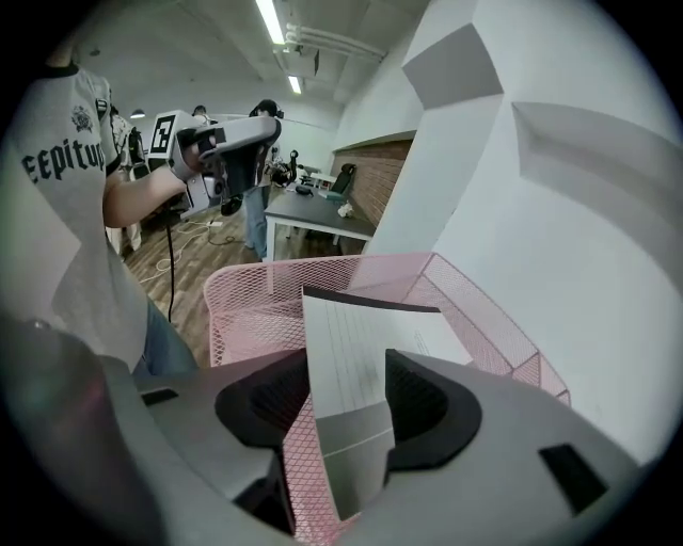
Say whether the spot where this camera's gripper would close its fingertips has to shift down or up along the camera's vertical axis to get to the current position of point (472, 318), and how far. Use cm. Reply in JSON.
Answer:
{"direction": "down", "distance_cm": 2.4}

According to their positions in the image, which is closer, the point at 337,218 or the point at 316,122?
the point at 337,218

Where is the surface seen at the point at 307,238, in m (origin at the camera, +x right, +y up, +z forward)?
(-0.532, 0.495, 2.369)

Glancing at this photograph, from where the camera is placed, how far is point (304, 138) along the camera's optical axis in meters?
3.62

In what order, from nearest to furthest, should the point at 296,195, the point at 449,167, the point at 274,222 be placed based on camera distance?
the point at 449,167 < the point at 274,222 < the point at 296,195

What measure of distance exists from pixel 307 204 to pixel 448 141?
3.554ft

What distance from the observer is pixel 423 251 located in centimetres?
47.4

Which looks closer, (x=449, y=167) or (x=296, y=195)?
(x=449, y=167)

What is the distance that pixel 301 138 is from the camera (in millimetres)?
3609

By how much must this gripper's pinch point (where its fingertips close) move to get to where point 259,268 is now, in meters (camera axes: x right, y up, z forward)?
(-0.061, 0.055, 0.016)

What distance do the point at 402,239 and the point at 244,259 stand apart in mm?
1662

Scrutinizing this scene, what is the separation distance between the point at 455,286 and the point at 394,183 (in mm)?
1072

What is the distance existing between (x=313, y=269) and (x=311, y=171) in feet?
14.45

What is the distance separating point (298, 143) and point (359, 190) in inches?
137.56

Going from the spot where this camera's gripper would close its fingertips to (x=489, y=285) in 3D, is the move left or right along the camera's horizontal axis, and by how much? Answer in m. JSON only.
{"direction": "right", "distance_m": 0.324}

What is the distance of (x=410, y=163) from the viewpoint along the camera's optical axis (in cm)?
57.2

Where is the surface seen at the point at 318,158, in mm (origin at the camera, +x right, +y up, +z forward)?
(-697, 3198, 3994)

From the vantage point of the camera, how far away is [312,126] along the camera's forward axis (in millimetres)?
3431

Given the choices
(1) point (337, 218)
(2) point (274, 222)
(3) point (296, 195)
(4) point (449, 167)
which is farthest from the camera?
(3) point (296, 195)

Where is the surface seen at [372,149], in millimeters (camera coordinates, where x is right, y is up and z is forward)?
(325, 1328, 1504)

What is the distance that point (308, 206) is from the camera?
120.6 cm

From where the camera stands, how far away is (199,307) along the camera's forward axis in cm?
104.1

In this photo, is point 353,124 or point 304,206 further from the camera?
point 353,124

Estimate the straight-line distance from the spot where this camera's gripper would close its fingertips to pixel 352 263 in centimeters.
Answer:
9.5

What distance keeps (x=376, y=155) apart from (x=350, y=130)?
1.29 meters

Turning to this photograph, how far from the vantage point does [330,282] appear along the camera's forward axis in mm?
177

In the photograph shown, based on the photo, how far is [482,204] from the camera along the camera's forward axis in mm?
296
